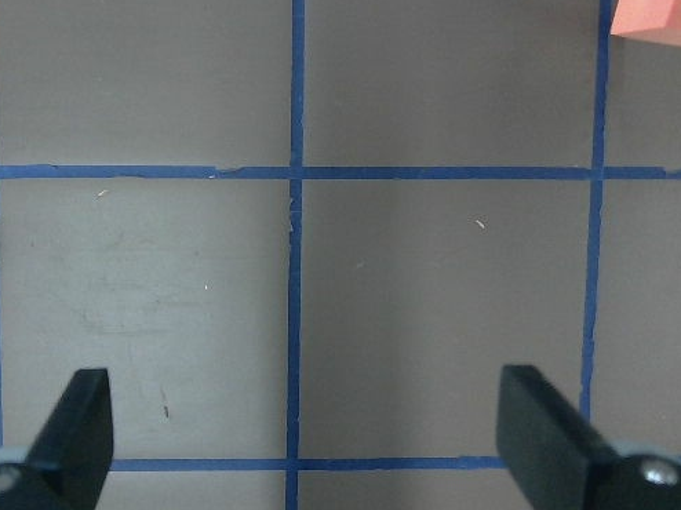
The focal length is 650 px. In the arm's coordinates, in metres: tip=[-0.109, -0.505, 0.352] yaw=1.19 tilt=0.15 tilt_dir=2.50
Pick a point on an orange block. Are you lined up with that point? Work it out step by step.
Orange block: pixel (652, 17)
Going straight down, the gripper lands at: (265, 245)
Offset right in the image: about 0.253 m
Offset up in the image: about 0.154 m
Image right, in the arm's axes = (cos(yaw), sin(yaw)) = (cos(1.19), sin(1.19)) = (0.372, 0.928)
Image up, in the arm's axes = (-sin(yaw), cos(yaw)) = (-0.928, 0.372)
Move = offset right * image right + offset up * image up = 0.253 * (0.372, 0.928) + 0.154 * (-0.928, 0.372) = (-0.049, 0.292) m
New position = tip + move = (-0.109, -0.505) + (-0.049, 0.292) = (-0.158, -0.213) m
Length of the move = sqrt((-0.049)^2 + 0.292^2) = 0.296 m
Lined up (within 0.02 m)? 0.296 >= 0.02, so no
